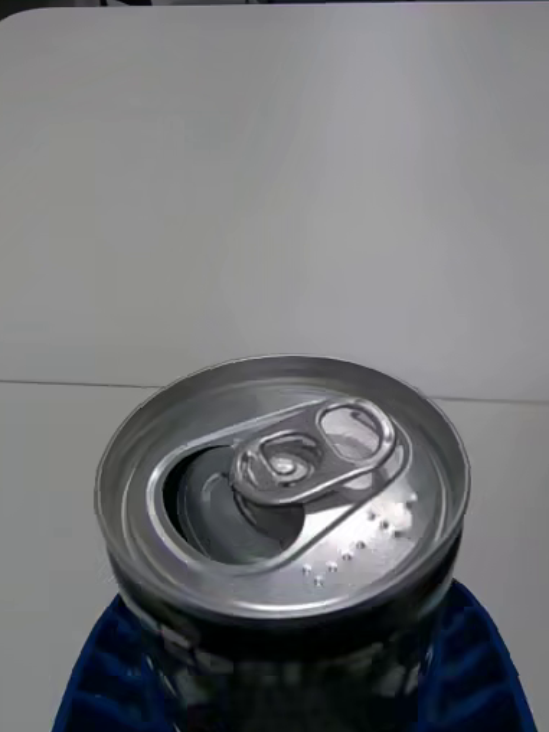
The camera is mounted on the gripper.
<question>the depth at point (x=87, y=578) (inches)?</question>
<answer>Around 7.2 in.</answer>
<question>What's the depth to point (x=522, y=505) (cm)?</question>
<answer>Around 19.1 cm.</answer>
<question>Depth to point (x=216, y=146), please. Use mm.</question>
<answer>Around 424 mm.</answer>
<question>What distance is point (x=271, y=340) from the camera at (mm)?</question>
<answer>Around 264 mm.</answer>
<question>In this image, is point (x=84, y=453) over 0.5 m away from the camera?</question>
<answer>No.</answer>
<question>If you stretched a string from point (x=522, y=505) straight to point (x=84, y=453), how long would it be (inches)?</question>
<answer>Around 6.5 in.</answer>
